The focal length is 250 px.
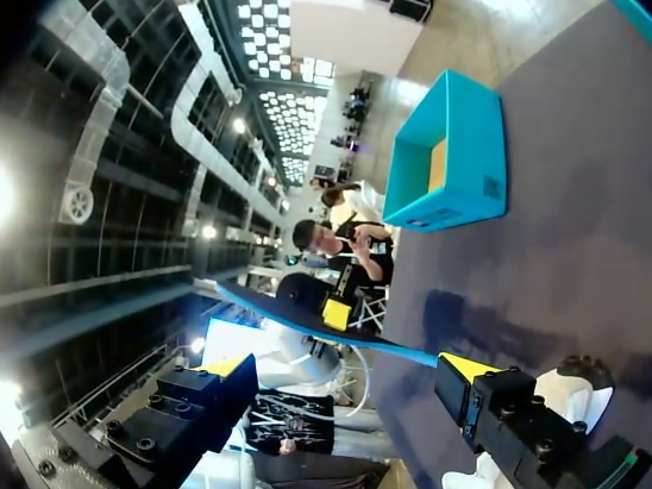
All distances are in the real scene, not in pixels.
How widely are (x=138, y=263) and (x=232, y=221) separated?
356.3 centimetres

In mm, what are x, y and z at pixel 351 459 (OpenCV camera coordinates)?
(215, 2254, 1903)

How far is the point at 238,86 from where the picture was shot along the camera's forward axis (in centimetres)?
635.1

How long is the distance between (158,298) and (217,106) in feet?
17.842

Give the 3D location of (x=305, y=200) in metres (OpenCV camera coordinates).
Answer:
(-0.675, -1.414, 7.945)

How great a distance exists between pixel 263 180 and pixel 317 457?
8.051 m

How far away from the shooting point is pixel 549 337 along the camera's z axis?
0.712 feet

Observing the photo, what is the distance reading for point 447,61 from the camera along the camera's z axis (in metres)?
2.187

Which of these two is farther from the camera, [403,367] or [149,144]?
[149,144]

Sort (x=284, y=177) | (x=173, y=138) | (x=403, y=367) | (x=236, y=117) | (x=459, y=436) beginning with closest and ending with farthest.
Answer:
(x=459, y=436), (x=403, y=367), (x=173, y=138), (x=236, y=117), (x=284, y=177)

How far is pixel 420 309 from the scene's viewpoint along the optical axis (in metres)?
0.644

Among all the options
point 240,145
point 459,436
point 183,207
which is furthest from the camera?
point 240,145

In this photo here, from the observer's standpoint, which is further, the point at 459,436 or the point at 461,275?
the point at 461,275

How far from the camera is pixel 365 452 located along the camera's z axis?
1.262 m

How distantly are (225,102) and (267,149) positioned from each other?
2410 mm

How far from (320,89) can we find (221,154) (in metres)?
3.535

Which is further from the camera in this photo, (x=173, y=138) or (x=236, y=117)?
(x=236, y=117)

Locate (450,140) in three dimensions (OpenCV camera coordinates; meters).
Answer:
(0.207, -0.182, 0.364)

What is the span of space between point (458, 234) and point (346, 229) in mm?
1233

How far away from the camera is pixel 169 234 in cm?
579.1

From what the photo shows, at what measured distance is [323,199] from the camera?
2.412 meters

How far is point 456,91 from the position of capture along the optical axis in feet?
1.242

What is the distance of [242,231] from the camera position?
797.8cm
